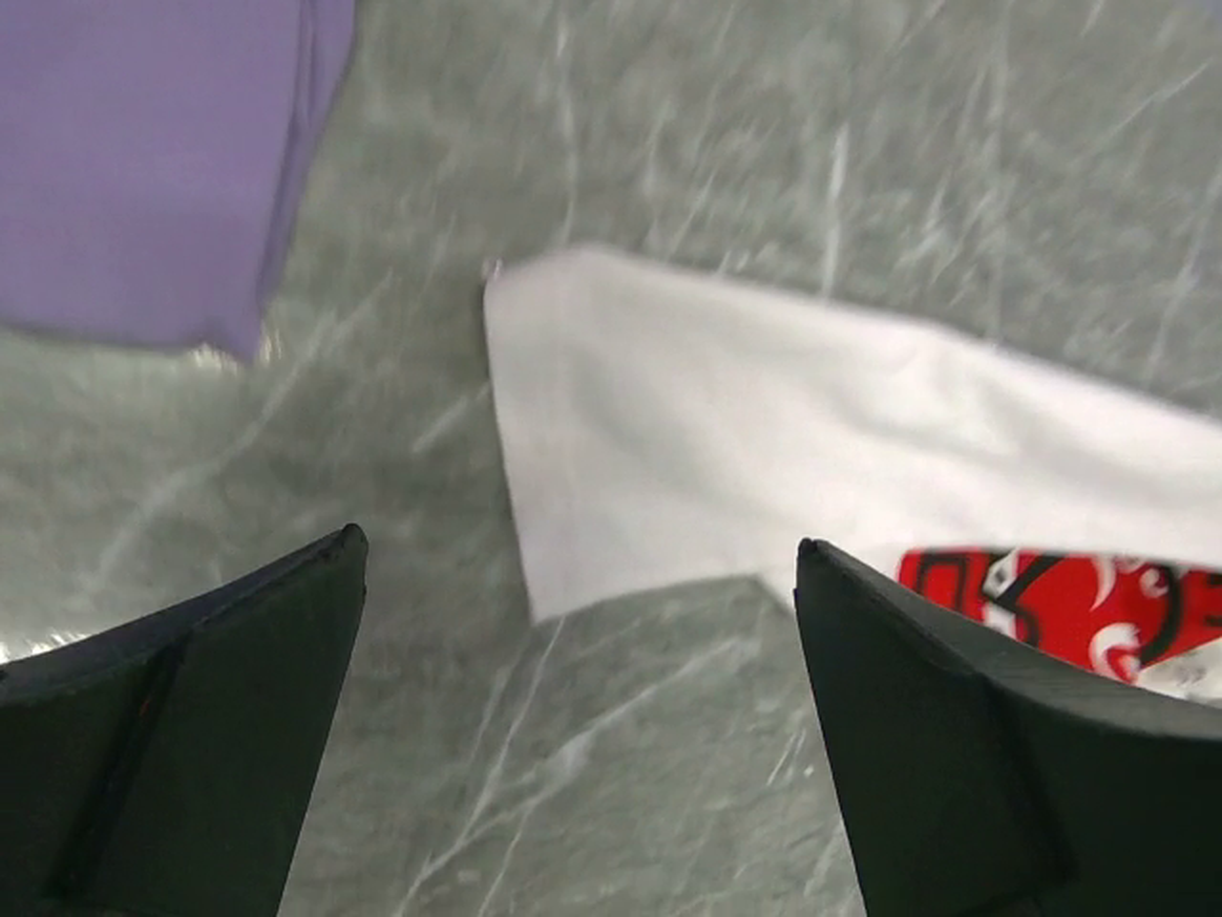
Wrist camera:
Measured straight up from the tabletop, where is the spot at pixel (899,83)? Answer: 0.0 centimeters
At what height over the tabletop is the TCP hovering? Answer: 11.6 centimeters
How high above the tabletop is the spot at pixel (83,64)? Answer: 3.5 centimeters
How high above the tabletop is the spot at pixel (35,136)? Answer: 3.4 centimeters
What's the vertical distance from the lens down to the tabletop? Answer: 25.1 centimeters
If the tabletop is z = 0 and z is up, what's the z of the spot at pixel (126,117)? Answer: 3.3 centimeters
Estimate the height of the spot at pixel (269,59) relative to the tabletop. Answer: 3.0 centimeters
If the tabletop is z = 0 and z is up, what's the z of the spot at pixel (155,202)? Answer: 2.8 centimeters
